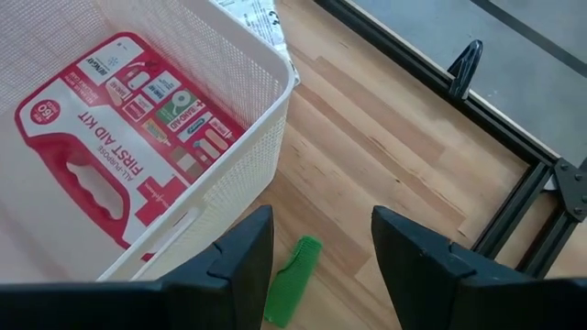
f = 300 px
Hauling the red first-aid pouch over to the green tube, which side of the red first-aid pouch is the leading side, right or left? right
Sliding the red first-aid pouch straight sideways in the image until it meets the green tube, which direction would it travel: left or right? right
